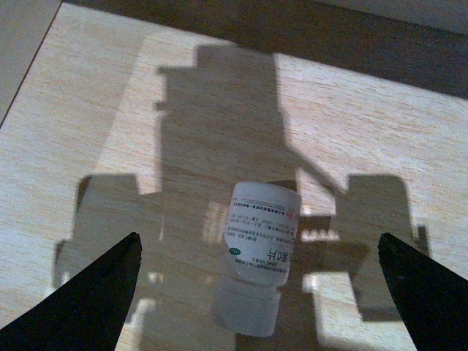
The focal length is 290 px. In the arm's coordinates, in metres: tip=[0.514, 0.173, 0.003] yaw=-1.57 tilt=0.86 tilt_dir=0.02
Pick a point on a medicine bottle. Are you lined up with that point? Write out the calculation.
Medicine bottle: at (259, 249)
Where the gripper would land if lowered straight down: (255, 247)
Offset right in the picture ≈ 0.002 m
Offset up in the picture ≈ -0.001 m
Picture right, in the arm's axes = (cos(yaw), sin(yaw)) = (cos(-1.57), sin(-1.57)) = (0.001, -1.000)
Picture up, in the arm's axes = (-sin(yaw), cos(yaw)) = (1.000, 0.001)
Move = offset right × picture right + offset up × picture up = 0.002 × (0.001, -1.000) + (-0.001) × (1.000, 0.001) = (-0.001, -0.002) m
Goal = tip + move = (0.514, 0.173) + (-0.001, -0.002) = (0.513, 0.171) m
Length of the move = √((-0.001)² + (-0.002)²) = 0.002 m
Lined up (within 0.02 m)? 0.002 < 0.02, so yes
